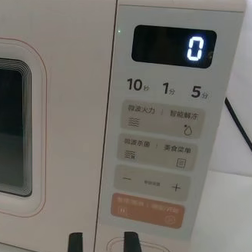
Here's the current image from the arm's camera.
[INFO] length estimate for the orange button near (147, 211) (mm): 59
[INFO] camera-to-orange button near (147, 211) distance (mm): 249
